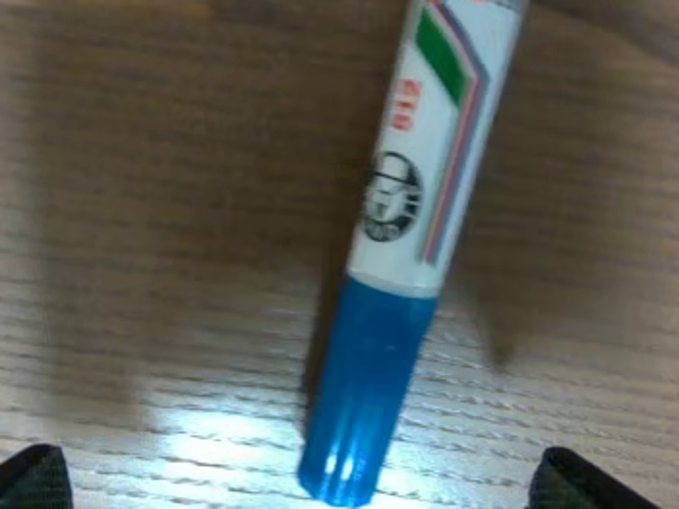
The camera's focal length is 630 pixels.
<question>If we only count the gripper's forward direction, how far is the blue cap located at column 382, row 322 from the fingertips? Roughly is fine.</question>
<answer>Approximately 0.01 m</answer>
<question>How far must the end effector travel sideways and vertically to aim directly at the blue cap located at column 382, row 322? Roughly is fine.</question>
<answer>Right: 0.01 m; up: 0.02 m</answer>
